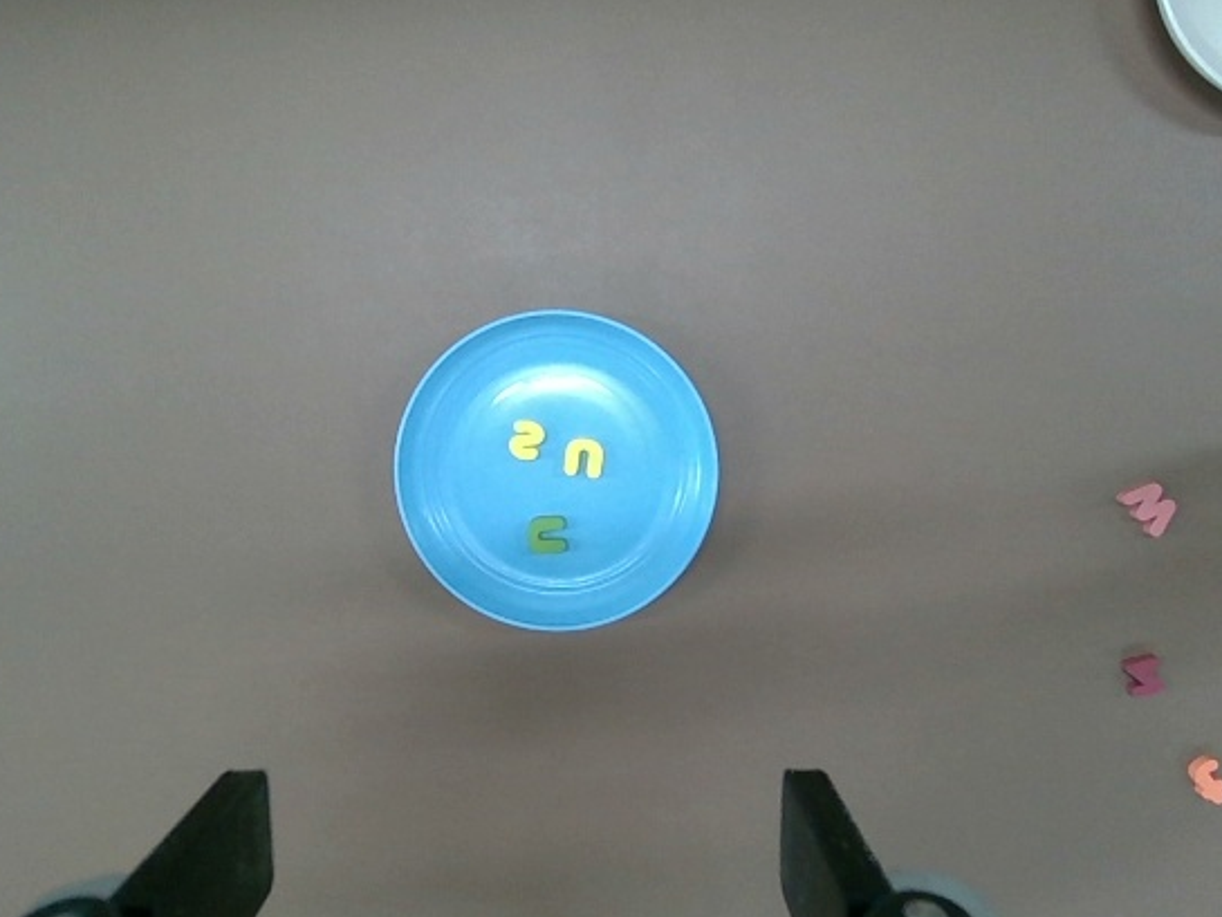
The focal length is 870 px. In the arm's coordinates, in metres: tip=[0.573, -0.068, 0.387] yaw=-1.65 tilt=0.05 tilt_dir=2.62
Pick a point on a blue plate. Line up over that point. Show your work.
Blue plate: pixel (559, 467)
Going straight down, the gripper lands at: (580, 477)
Error right in the picture ≈ -0.014 m
Error up in the picture ≈ 0.006 m
Picture right, in the arm's axes = (cos(yaw), sin(yaw)) = (cos(-1.65), sin(-1.65)) = (-0.079, -0.997)
Picture up, in the arm's axes = (-sin(yaw), cos(yaw)) = (0.997, -0.079)
Move = error right × picture right + error up × picture up = -0.014 × (-0.079, -0.997) + 0.006 × (0.997, -0.079) = (0.007, 0.013) m
New position = tip + move = (0.573, -0.068) + (0.007, 0.013) = (0.580, -0.055) m
Length of the move = √(0.007² + 0.013²) = 0.015 m
Lined up already (within 0.02 m)? 0.015 < 0.02, so yes
